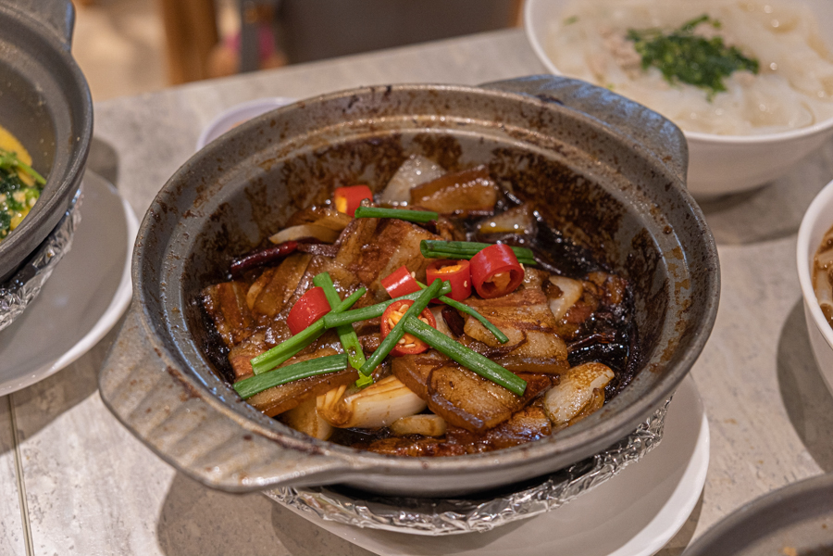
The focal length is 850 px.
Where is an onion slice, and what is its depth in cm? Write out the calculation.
Pixel: (369, 405)
Edge pixels: (317, 410), (422, 399)
Size in the image = √((422 − 317)² + (410 − 399)²) = 106 px
True size ≈ 3.9 cm
Distance from the camera = focal length × true size / size in the image = 850 × 3.9 / 106 = 31.3 cm
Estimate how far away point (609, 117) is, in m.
0.376
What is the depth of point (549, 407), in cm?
32.2
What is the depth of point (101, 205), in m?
0.445
